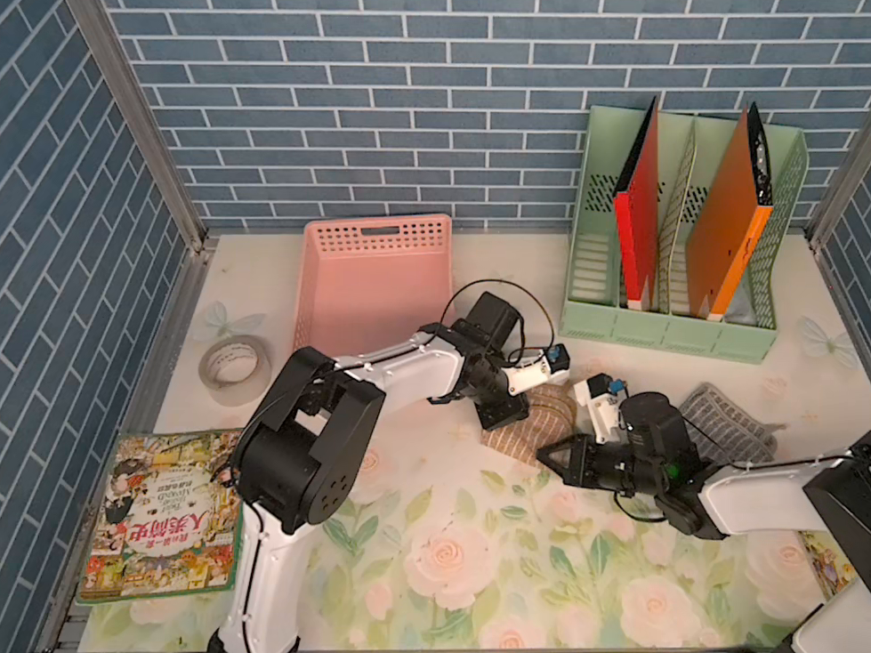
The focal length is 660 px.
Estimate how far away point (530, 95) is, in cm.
104.3
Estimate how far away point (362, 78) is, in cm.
102.0
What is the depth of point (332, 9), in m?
0.934
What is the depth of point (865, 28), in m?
0.959
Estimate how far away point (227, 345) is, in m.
1.026
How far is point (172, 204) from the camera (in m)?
1.191
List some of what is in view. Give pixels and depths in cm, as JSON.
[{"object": "orange folder", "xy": [726, 231], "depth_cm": 86.5}, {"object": "red folder", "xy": [636, 195], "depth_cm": 88.8}, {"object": "green file organizer rack", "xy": [690, 149], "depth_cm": 105.1}]
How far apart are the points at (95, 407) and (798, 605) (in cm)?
99.7
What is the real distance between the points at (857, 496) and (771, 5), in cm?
72.3
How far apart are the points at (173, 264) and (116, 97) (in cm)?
32.0
